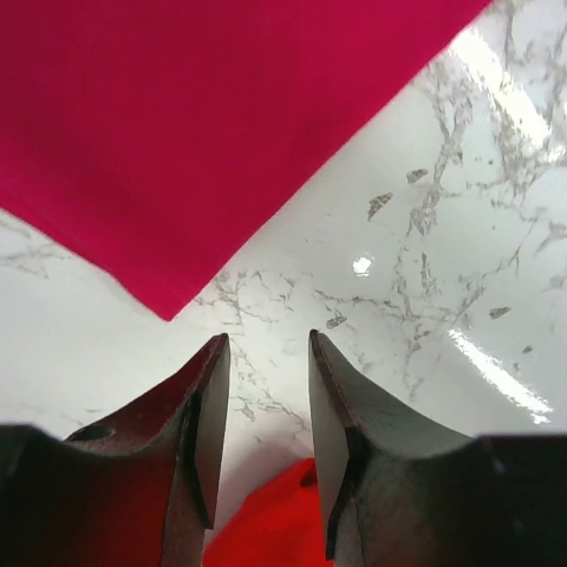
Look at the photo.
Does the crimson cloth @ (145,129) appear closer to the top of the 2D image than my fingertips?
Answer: yes
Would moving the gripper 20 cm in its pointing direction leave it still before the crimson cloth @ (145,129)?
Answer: no
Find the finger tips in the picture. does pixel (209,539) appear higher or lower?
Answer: lower
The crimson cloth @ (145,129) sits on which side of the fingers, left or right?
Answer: left
